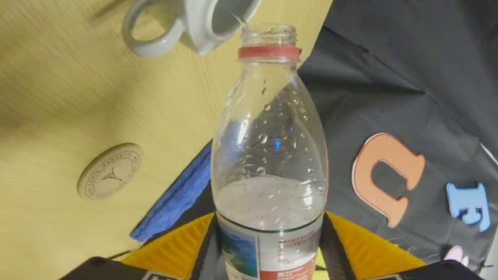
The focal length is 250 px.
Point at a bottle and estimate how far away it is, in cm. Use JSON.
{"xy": [268, 149], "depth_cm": 10.2}
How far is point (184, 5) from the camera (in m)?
0.140
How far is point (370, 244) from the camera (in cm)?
9.7
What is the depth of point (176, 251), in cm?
8.8
